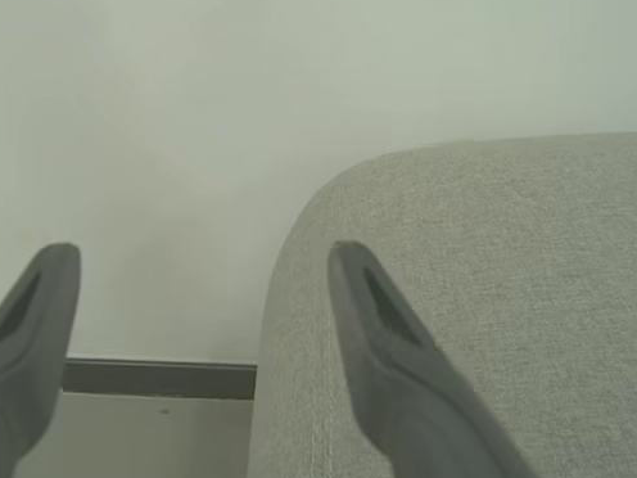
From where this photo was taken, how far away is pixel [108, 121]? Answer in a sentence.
It's roughly 47.4 cm from the lens.
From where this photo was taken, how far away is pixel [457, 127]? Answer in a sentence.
It's roughly 47.0 cm from the lens.
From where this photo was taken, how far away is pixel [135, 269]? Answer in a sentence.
It's roughly 56.3 cm from the lens.
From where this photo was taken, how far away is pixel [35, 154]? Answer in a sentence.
It's roughly 49.5 cm from the lens.
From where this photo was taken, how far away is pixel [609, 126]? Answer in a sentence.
It's roughly 46.5 cm from the lens.
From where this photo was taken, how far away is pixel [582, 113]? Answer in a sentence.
It's roughly 46.0 cm from the lens.
